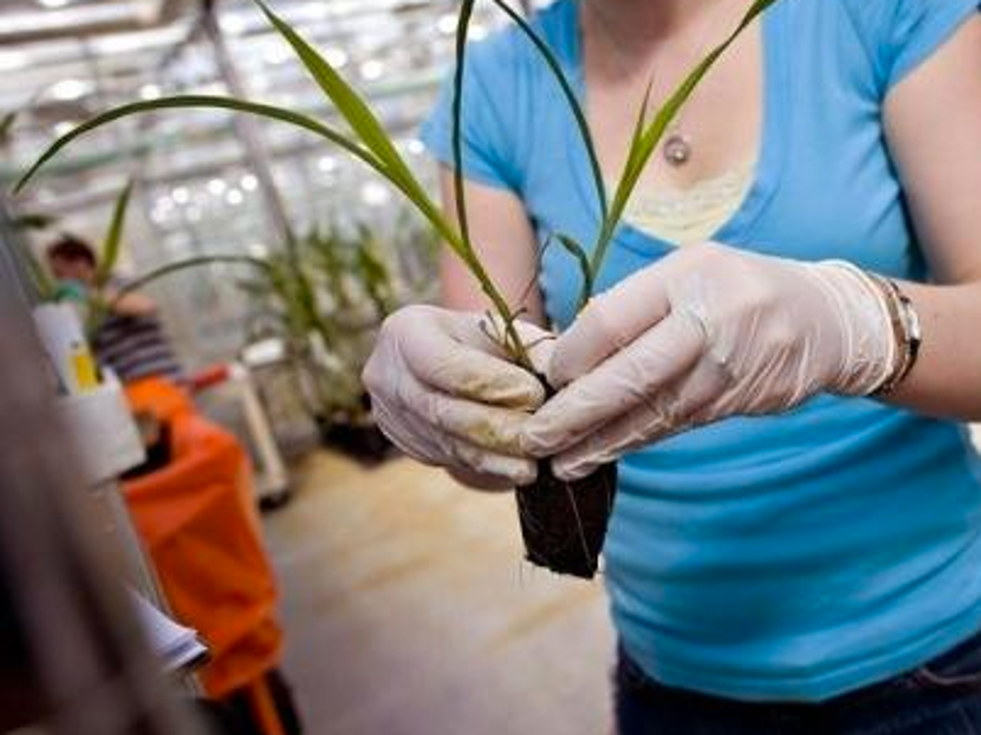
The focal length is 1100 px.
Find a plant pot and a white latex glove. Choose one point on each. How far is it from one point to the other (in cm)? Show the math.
Plant pot: at (567, 518), depth ≈ 50.6 cm
White latex glove: at (708, 352), depth ≈ 47.3 cm
Gap in the image plane ≈ 9.8 cm
Depth gap = 50.6 - 47.3 = 3.3 cm
Total distance = √(gap in the image plane² + depth gap²) = √(9.8² + 3.3²) = 10.3 cm
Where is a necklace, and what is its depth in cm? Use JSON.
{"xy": [674, 130], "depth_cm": 61.7}
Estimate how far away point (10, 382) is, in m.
0.22
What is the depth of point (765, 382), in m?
0.49
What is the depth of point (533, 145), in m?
0.63
